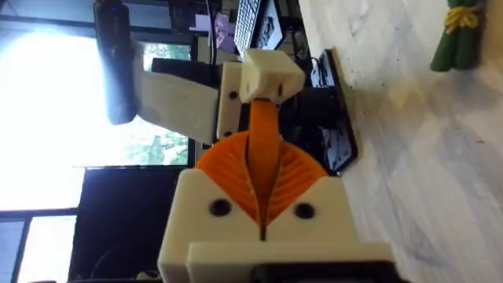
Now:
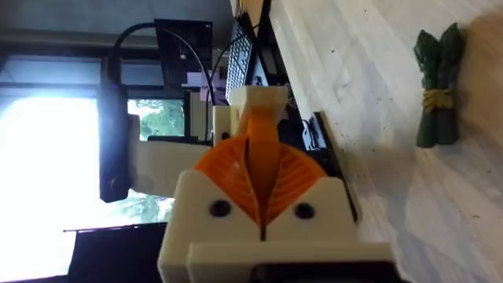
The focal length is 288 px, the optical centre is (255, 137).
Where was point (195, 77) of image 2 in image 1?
[203, 20]
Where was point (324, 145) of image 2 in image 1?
[332, 83]
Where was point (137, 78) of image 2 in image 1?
[143, 19]
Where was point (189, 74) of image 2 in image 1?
[197, 16]
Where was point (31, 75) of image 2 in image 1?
[33, 9]
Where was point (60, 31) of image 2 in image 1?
out of view
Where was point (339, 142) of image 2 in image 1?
[348, 79]
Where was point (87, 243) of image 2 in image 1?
[96, 181]
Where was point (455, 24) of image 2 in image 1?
out of view
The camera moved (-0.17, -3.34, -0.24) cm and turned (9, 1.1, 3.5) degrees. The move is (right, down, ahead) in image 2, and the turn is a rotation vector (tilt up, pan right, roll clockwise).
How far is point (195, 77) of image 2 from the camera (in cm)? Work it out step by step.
Same point in image 1: (203, 20)
Lens distortion: small
With the camera's turn undone = (203, 20) rotated by (-9, -1.1, -3.5) degrees = (195, 73)
Shift in y = 73 - 77 = -4 px, too small to triangulate
Estimated depth: about 237.2 cm
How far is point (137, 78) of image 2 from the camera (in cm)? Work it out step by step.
Same point in image 1: (143, 19)
Lens distortion: small
With the camera's turn undone = (143, 19) rotated by (-9, -1.1, -3.5) degrees = (137, 75)
Shift in y = 75 - 78 = -3 px, too small to triangulate
Estimated depth: about 313.3 cm
